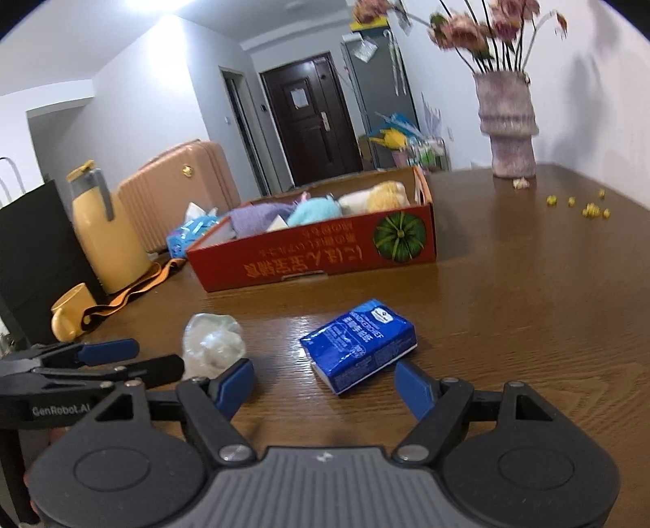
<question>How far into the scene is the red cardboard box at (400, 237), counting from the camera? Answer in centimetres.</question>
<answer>It's 32cm away.</answer>
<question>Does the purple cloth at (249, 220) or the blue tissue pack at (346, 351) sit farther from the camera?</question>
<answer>The purple cloth.</answer>
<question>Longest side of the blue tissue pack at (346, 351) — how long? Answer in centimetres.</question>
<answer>Approximately 8cm.</answer>
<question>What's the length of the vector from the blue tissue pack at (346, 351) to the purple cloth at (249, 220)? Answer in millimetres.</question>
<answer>Around 338mm, point to point.</answer>
